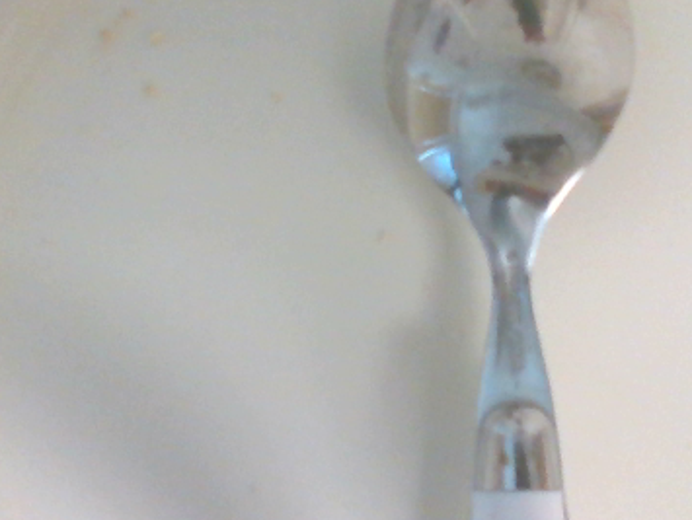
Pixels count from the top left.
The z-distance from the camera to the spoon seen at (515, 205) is 16.8 centimetres.
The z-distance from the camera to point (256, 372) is 17.5 centimetres.
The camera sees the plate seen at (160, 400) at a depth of 17.4 centimetres.
